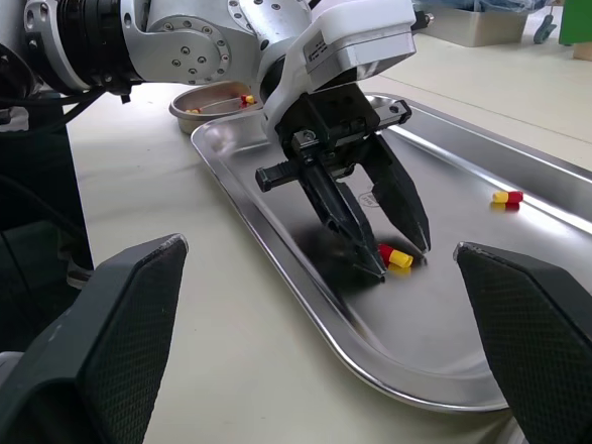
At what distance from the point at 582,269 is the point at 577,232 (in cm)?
3.5

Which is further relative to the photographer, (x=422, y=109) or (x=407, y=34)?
(x=422, y=109)

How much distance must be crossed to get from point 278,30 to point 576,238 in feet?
0.728

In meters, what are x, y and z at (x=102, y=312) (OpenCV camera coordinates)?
(-0.031, 0.014, 0.062)

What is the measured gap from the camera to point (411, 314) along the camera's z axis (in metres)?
0.195

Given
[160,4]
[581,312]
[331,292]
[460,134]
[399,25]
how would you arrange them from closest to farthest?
1. [581,312]
2. [399,25]
3. [331,292]
4. [160,4]
5. [460,134]

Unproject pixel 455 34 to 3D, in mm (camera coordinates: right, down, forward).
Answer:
(281, -331, 694)

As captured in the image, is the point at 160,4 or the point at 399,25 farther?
the point at 160,4

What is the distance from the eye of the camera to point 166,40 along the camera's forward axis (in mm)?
253

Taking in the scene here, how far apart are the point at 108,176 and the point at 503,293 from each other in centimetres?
32.9

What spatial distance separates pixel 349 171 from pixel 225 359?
5.36 inches

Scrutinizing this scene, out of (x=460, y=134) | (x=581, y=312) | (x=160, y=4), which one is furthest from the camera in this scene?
(x=460, y=134)

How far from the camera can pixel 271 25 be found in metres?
0.244

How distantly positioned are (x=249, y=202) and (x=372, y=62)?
0.114 meters

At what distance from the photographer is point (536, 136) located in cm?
35.5

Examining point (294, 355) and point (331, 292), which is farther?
point (331, 292)

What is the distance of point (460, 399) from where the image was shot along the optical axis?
0.433ft

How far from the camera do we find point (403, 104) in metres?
0.243

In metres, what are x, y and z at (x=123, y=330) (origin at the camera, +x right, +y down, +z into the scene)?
(-0.029, 0.018, 0.064)

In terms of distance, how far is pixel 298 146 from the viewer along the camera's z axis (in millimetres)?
220

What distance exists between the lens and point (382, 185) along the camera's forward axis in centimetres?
23.6

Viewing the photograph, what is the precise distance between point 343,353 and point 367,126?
0.405 feet

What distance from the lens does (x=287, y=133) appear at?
0.227m
